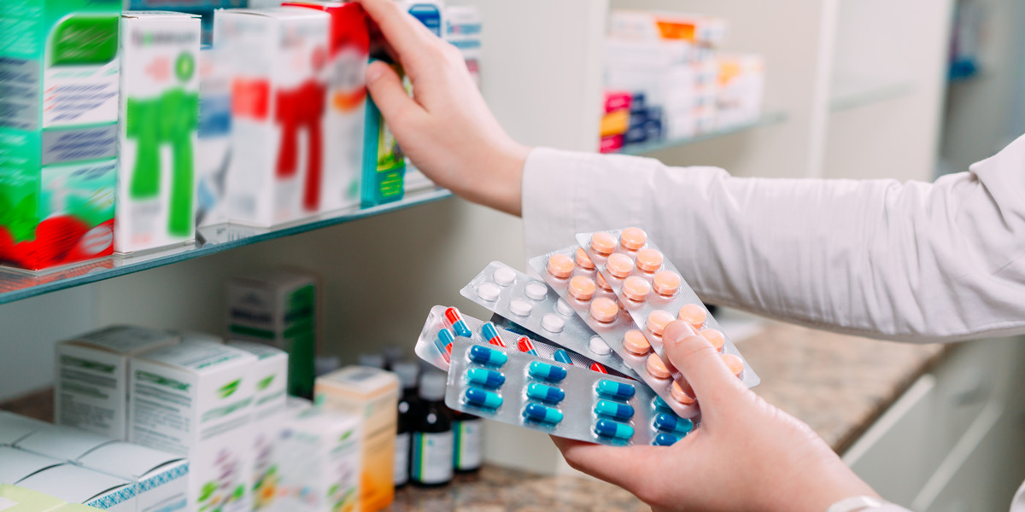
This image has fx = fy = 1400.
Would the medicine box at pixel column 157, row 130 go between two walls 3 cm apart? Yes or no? no
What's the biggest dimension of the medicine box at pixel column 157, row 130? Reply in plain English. Along its longest axis, the medicine box at pixel column 157, row 130 measures 13.5 cm.
